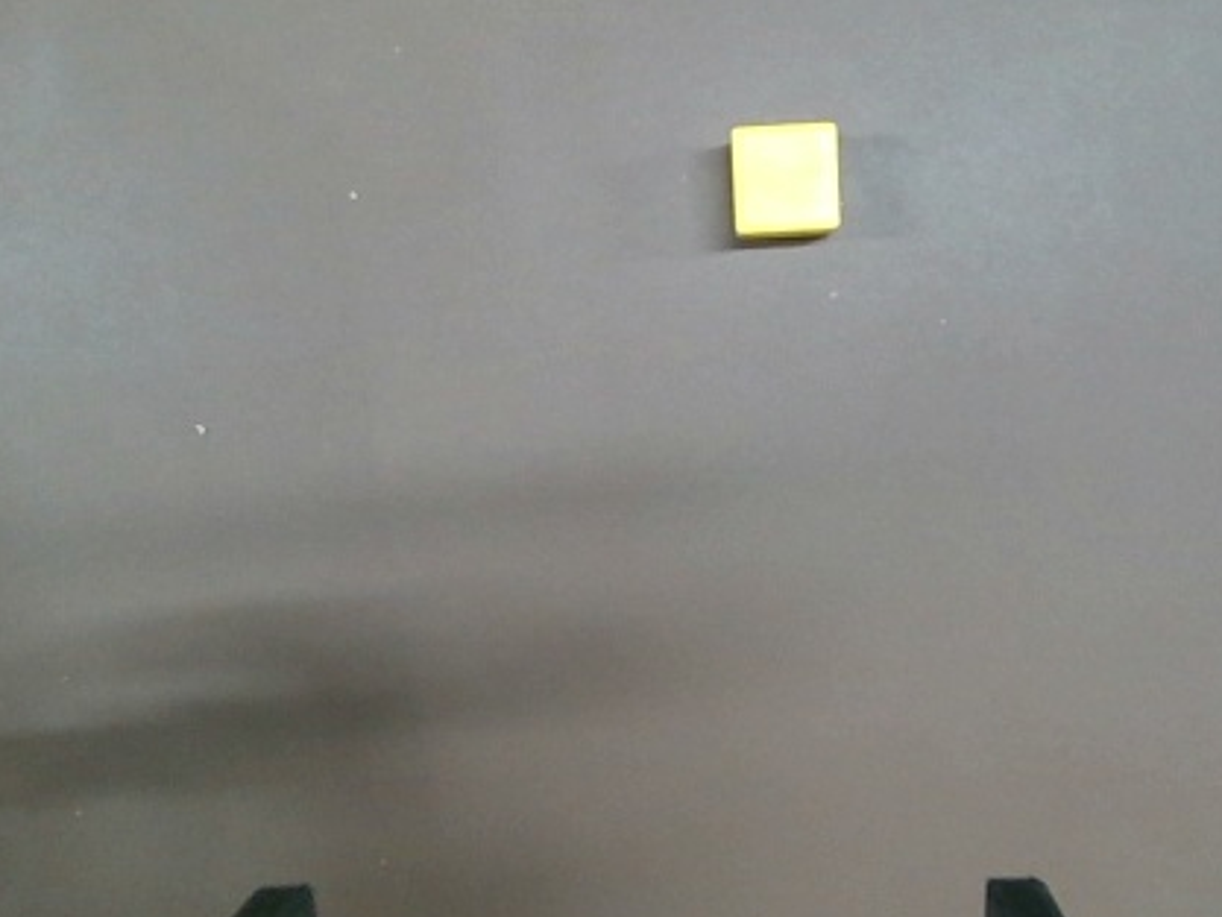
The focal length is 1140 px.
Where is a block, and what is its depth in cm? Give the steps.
Location: (783, 177)
Edge pixels: (783, 125), (787, 239)
Apparent span = √((787 - 783)² + (239 - 125)²) = 114 px
Physical span ≈ 5.4 cm
Distance = focal length × physical span / apparent span = 1140 × 5.4 / 114 = 54.0 cm
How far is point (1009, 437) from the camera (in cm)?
60.8
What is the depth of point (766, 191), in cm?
54.8
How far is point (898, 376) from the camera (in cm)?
60.4
